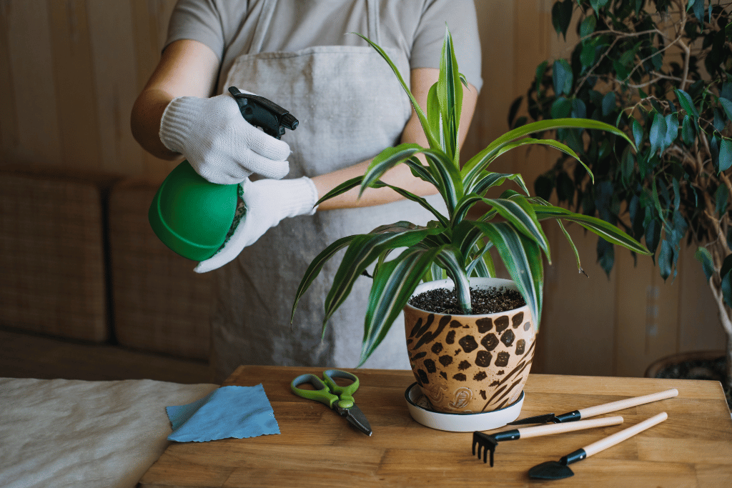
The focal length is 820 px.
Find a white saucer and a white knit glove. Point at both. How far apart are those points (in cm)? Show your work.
White saucer: at (461, 418), depth ≈ 93.4 cm
White knit glove: at (221, 141), depth ≈ 111.0 cm
Offset in the image plane ≈ 45.6 cm
Depth offset = 111.0 − 93.4 = 17.6 cm
Total distance = √(offset in the image plane² + depth offset²) = √(45.6² + 17.6²) = 48.9 cm
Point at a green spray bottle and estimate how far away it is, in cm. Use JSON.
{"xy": [205, 201], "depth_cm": 108.2}
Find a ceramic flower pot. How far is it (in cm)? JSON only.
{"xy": [470, 353], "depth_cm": 90.3}
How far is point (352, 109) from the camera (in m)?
1.446
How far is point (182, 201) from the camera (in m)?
1.074
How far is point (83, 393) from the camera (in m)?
1.178
